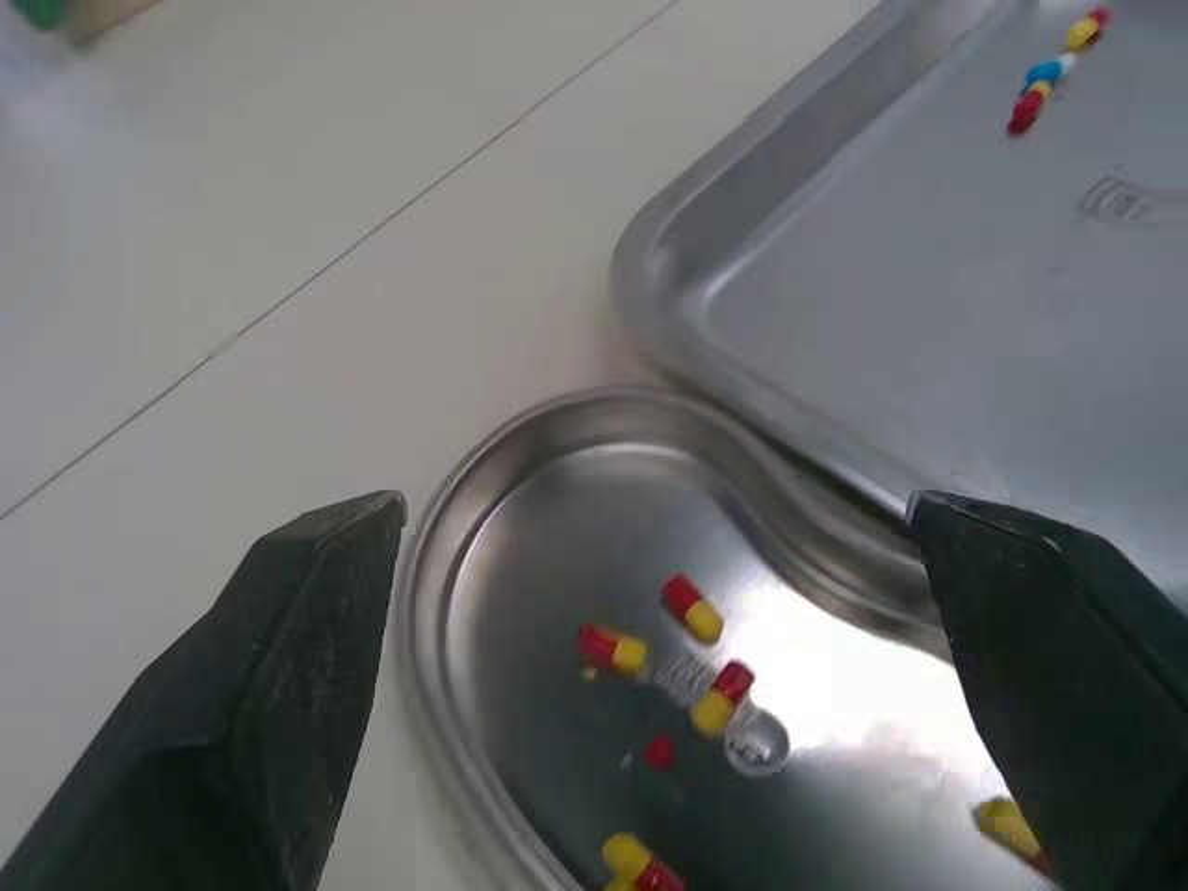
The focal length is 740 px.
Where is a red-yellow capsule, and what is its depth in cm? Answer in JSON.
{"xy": [604, 648], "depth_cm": 18.0}
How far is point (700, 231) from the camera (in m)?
0.240
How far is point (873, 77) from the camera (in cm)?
26.9
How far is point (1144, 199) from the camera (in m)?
0.237
